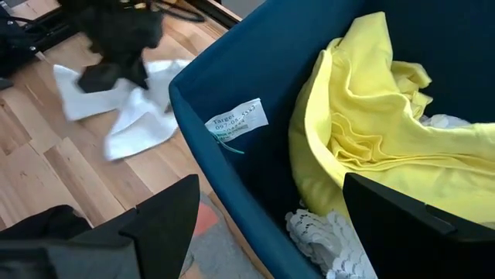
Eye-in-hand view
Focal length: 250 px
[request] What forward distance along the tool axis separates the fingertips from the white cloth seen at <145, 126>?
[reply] Approximately 30.5 centimeters.
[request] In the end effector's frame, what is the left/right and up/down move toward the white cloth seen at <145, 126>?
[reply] 19.2 centimeters to the left, 7.2 centimeters down.
